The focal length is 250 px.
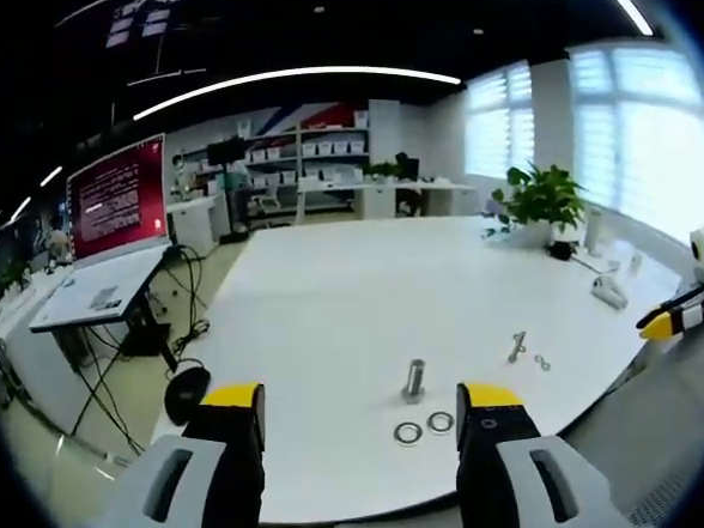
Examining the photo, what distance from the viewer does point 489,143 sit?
3.25 meters

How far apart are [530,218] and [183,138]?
674.0 cm

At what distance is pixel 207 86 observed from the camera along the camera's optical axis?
337.3 centimetres

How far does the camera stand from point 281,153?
203.15 inches

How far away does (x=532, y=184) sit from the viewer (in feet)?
2.67

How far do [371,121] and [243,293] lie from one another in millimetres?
5677

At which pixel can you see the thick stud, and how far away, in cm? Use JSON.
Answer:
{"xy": [413, 377], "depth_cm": 29.8}

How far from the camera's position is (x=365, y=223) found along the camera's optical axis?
122.6 centimetres

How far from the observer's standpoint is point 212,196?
11.617 ft

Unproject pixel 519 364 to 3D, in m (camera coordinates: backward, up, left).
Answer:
(-0.338, -0.169, -0.284)

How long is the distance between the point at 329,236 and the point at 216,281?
2111mm

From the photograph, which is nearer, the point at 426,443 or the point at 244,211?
the point at 426,443

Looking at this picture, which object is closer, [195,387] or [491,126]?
[195,387]

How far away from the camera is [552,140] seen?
1954mm

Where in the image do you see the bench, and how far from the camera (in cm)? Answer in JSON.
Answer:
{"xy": [352, 295], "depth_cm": 59.3}

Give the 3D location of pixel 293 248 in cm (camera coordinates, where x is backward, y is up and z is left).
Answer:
(-93.0, 5.9, 21.6)

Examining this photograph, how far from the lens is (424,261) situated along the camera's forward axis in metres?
0.77

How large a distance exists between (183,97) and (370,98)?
13.606 feet

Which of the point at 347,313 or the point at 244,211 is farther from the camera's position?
the point at 244,211
